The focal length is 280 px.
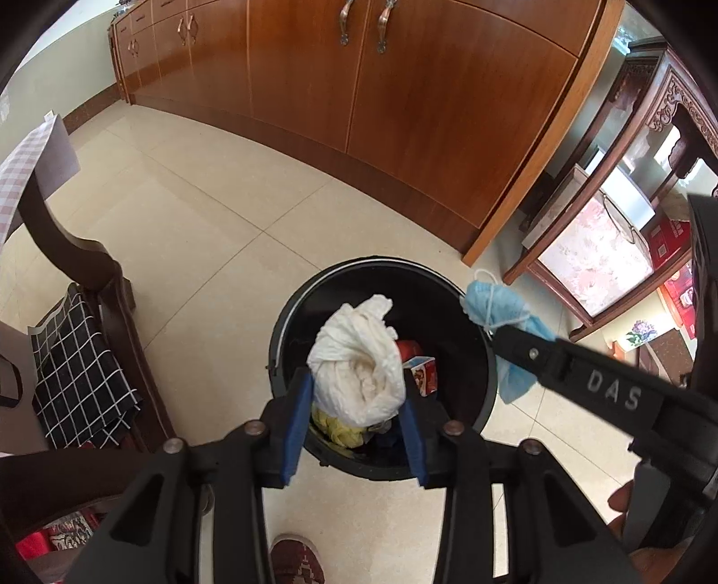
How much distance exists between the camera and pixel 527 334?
119 millimetres

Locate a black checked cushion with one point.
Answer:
(81, 360)

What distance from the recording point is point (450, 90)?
0.36 m

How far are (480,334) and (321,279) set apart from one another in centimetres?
19.3

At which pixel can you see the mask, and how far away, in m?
(498, 310), 0.147 m

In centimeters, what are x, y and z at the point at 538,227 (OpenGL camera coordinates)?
(43.9, 18.2, -51.4)

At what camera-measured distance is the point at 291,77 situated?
50.8 cm

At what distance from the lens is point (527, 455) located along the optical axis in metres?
0.06

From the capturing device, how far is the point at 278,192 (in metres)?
0.69

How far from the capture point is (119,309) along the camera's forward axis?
38.9 centimetres

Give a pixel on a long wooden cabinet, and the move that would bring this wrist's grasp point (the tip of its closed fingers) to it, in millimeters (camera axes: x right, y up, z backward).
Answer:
(404, 112), offset (111, 432, -325)

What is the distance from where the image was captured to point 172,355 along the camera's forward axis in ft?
1.52

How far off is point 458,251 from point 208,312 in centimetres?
61.2

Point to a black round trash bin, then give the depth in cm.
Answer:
[287,324], 26.4 cm

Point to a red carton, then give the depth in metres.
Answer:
[424,371], 0.361 metres

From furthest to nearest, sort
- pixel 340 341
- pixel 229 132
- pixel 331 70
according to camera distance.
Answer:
1. pixel 229 132
2. pixel 331 70
3. pixel 340 341

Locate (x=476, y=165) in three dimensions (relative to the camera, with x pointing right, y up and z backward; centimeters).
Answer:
(25.1, 28.1, -45.3)

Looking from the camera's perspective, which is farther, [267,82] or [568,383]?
[267,82]

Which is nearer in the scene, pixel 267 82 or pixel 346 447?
pixel 346 447

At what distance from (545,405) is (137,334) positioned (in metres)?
0.89

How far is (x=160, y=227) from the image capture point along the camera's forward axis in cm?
59.8

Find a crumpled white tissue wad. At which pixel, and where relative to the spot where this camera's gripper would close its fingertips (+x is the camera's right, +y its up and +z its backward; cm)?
(359, 360), offset (0.4, 1.2, 1.8)

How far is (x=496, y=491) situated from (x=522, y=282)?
0.54m
